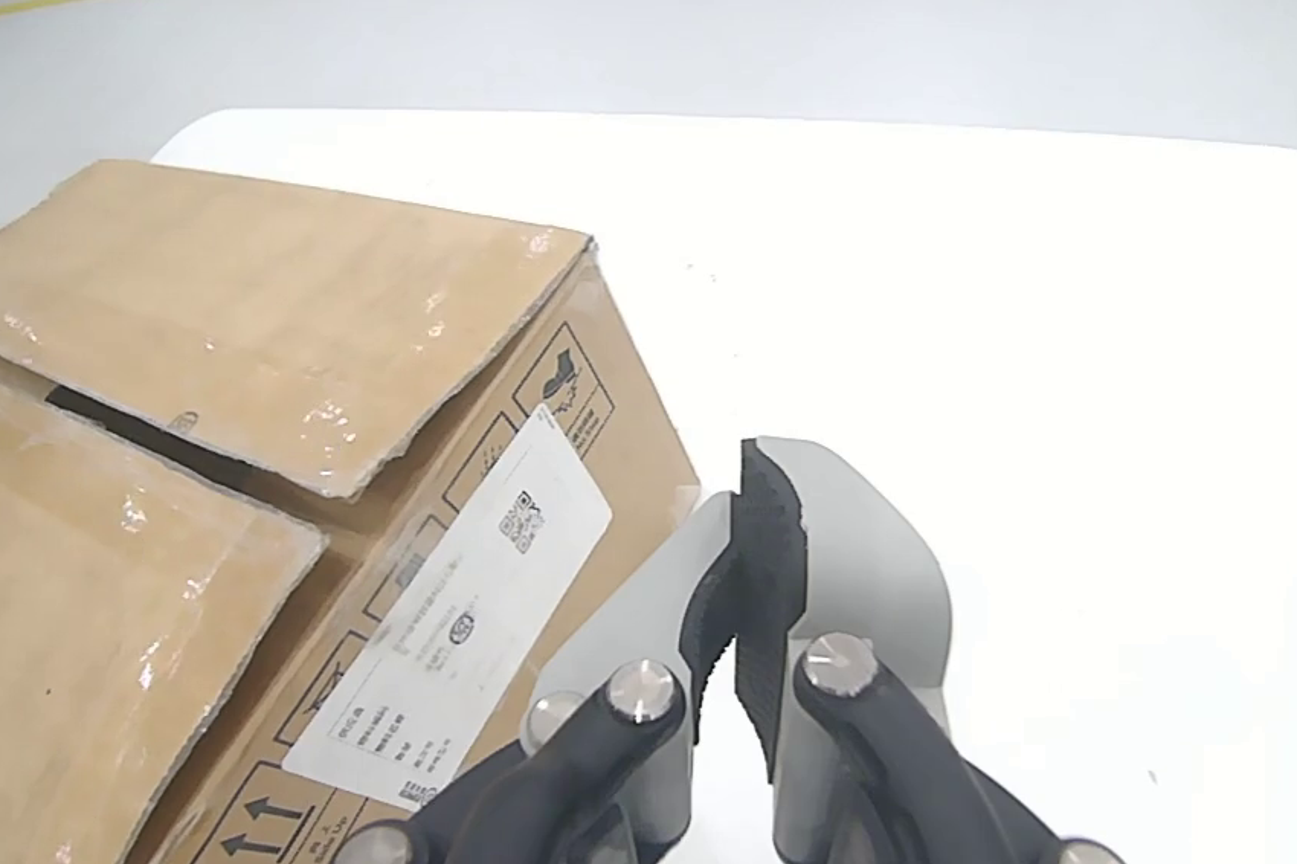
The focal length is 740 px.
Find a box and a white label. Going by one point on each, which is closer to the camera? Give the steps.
Box: at (170, 510), depth ≈ 20.7 cm
White label: at (406, 712), depth ≈ 23.0 cm
Depths: 20.7 < 23.0
Answer: box
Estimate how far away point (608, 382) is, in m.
0.279
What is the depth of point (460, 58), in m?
1.850
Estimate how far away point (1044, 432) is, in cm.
35.8
